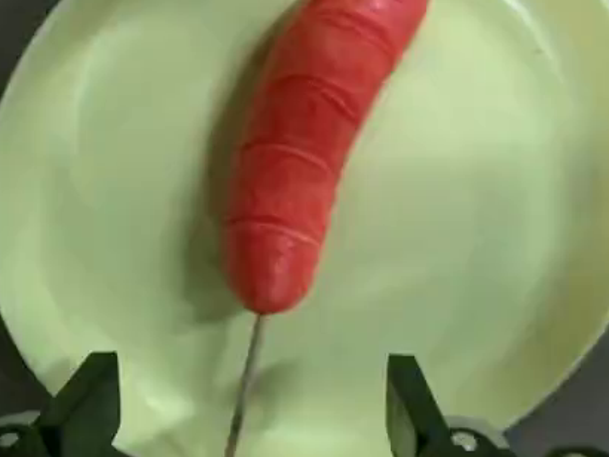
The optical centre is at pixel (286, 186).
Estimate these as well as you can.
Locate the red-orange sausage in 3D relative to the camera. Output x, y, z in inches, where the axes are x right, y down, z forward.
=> 0.5, -1.3, 5.6
